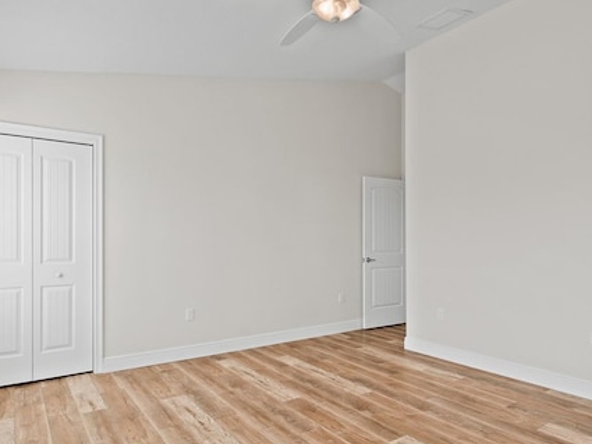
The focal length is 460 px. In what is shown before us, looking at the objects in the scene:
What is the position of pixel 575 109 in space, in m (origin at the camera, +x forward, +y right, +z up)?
(3.53, 2.12, 0.85)

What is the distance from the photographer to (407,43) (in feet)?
15.4

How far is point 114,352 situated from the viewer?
13.6 ft

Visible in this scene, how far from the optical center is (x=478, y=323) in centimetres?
415

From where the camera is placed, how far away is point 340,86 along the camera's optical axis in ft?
19.3

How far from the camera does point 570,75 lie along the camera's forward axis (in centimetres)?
357

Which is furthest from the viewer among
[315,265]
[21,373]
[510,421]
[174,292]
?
[315,265]

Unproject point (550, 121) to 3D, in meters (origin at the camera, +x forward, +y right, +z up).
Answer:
(3.69, 2.02, 0.79)

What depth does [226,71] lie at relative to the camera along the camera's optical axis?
470 centimetres

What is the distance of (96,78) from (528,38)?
3723 mm

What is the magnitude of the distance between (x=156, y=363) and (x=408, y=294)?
267 centimetres

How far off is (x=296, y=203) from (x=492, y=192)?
7.19 feet

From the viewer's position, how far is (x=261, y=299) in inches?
200

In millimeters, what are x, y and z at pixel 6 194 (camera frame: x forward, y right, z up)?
(3744, -2363, 221)

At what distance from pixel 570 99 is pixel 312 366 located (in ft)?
10.1

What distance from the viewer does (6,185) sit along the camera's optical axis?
3.75m

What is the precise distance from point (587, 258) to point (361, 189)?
2.98 meters

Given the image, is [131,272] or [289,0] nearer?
[289,0]

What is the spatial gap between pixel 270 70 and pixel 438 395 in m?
3.49

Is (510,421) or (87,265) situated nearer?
(510,421)

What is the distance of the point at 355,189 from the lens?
234 inches

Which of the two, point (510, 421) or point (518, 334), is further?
point (518, 334)

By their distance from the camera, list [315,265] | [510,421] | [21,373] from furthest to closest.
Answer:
1. [315,265]
2. [21,373]
3. [510,421]
